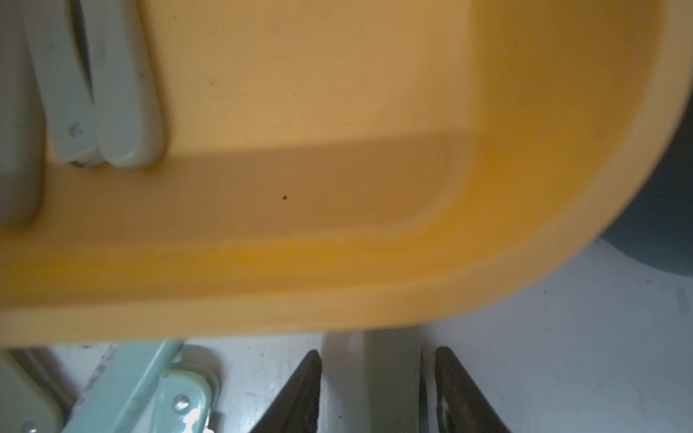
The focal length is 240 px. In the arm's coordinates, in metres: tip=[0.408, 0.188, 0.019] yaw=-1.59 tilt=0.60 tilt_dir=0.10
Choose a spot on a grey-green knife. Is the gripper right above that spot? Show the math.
Grey-green knife: pixel (390, 378)
Going straight down, the gripper lands at: (365, 360)
Offset right in the picture ≈ 0.010 m
Offset up in the picture ≈ -0.006 m
Picture right, in the arm's axes = (cos(yaw), sin(yaw)) = (cos(-1.59), sin(-1.59)) = (-0.019, -1.000)
Picture up, in the arm's axes = (-sin(yaw), cos(yaw)) = (1.000, -0.019)
Move = offset right · picture right + offset up · picture up = 0.010 · (-0.019, -1.000) + (-0.006) · (1.000, -0.019) = (-0.006, -0.010) m
New position = tip + move = (0.408, 0.188) + (-0.006, -0.010) = (0.402, 0.178) m
Distance to move = √((-0.006)² + (-0.010)²) = 0.012 m
Lined up (within 0.02 m)? 0.012 < 0.02, so yes
